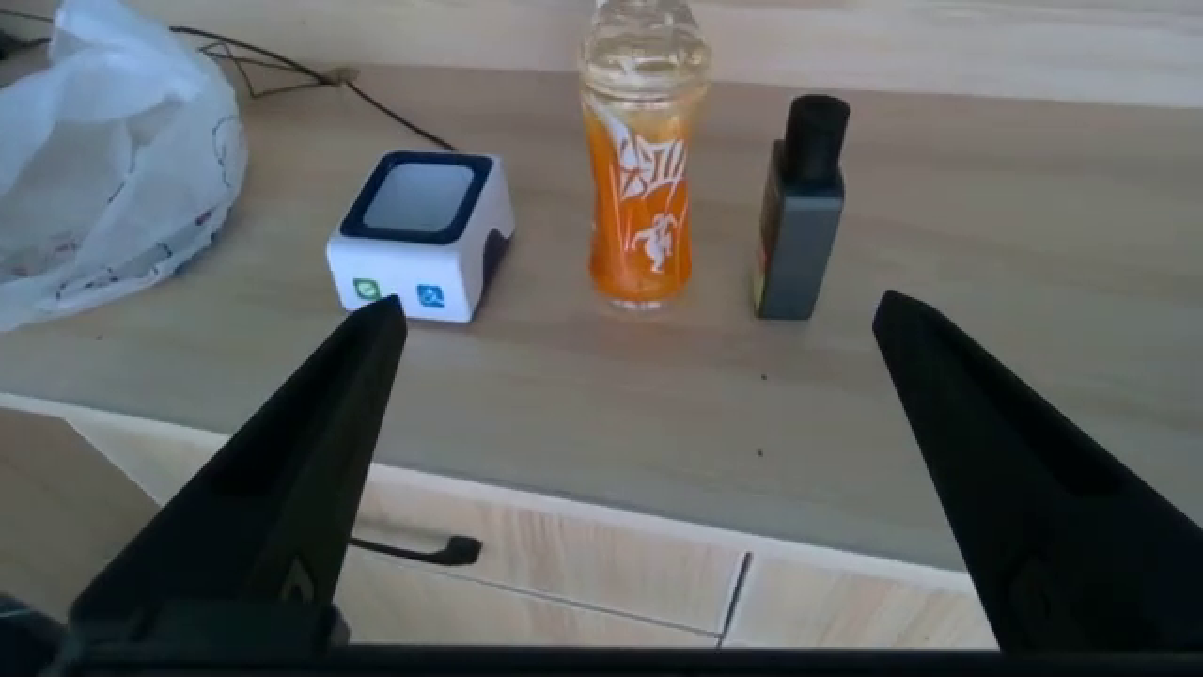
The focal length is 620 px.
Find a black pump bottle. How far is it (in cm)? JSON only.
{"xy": [801, 213], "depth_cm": 33.8}
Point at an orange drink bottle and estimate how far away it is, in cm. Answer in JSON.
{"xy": [645, 168], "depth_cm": 32.8}
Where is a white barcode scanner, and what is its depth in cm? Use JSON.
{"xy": [421, 234], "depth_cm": 38.9}
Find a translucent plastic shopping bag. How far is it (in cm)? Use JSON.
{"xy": [104, 160], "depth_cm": 56.7}
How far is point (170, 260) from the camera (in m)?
0.452
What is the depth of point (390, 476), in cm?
36.0
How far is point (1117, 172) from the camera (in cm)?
51.1
